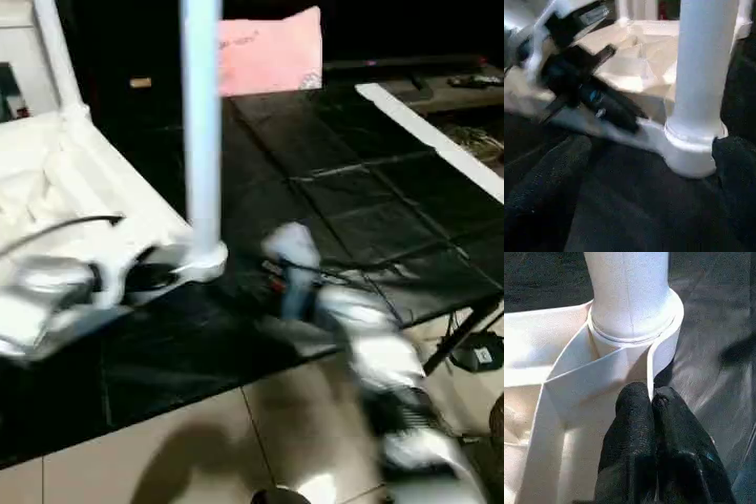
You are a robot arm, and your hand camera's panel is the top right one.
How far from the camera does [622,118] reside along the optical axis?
0.230 metres

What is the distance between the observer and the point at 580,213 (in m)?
0.188

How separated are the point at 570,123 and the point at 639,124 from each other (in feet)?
0.393

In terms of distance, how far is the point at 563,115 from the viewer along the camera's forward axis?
303mm

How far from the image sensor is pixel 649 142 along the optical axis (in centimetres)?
24.3

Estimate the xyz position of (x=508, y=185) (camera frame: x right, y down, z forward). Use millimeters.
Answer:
(-133, 66, 226)

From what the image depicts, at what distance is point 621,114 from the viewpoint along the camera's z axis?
0.230 metres

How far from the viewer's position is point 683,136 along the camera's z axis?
0.200 m

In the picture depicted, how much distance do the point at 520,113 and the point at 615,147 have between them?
0.200m

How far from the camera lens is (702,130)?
19.3 centimetres

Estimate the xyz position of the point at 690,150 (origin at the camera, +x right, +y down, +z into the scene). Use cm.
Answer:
(5.8, 2.3, 19.3)

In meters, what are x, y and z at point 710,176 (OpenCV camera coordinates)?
(0.082, 0.052, 0.206)

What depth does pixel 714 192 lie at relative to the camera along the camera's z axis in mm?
191

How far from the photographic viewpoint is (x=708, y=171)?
0.204 metres
